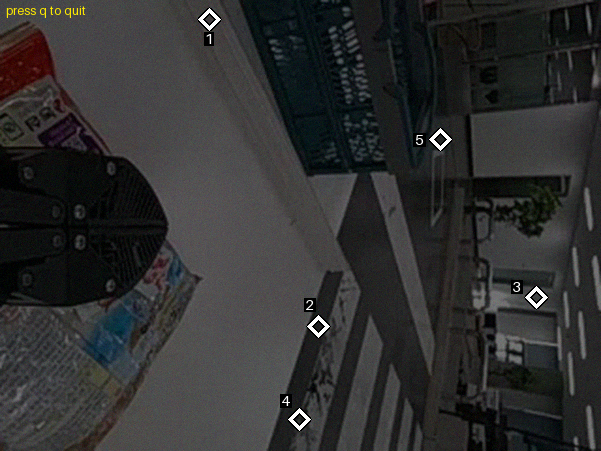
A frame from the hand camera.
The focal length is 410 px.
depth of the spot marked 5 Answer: around 21.3 ft
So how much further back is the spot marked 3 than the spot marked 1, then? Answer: around 39.9 ft
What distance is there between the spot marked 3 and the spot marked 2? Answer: around 40.6 ft
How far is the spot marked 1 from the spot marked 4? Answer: around 7.5 ft
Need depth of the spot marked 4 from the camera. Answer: around 7.4 ft
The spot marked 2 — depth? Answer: around 8.1 ft
